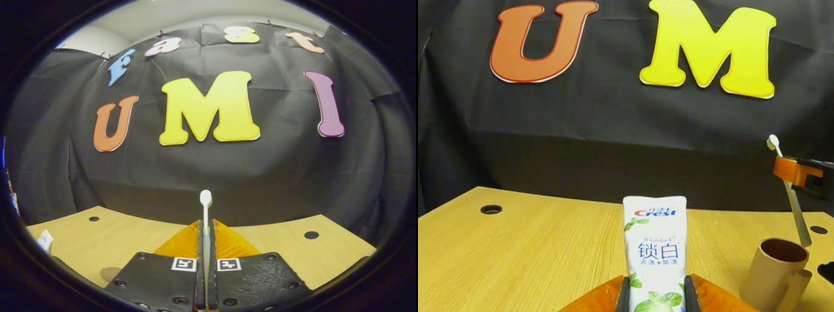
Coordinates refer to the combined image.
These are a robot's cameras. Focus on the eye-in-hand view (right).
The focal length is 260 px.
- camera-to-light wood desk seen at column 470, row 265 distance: 30.5 cm
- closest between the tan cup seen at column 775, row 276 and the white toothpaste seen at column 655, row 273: the white toothpaste
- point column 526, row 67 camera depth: 58.1 cm
